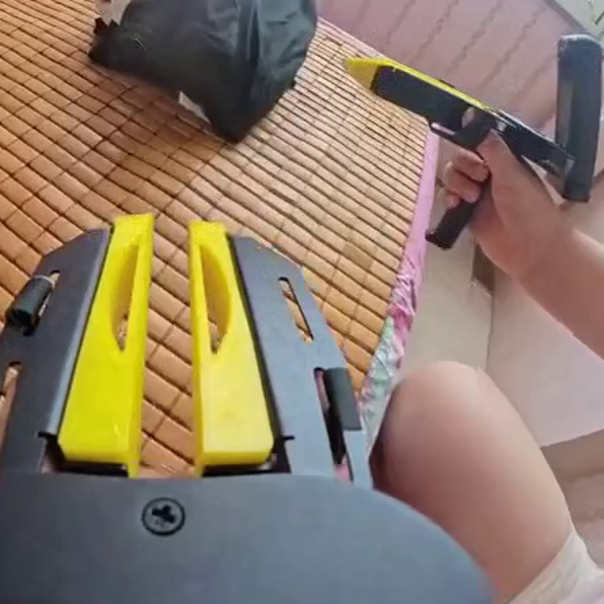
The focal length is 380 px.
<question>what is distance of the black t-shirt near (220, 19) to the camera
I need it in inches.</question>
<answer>15.5</answer>
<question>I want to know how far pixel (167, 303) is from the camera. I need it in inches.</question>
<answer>14.3</answer>
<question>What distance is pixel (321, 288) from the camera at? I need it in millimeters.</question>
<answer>465</answer>
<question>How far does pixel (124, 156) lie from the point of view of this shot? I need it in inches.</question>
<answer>16.2</answer>
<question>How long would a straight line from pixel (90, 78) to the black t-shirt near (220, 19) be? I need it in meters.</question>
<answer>0.221</answer>
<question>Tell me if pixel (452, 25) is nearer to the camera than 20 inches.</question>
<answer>No</answer>
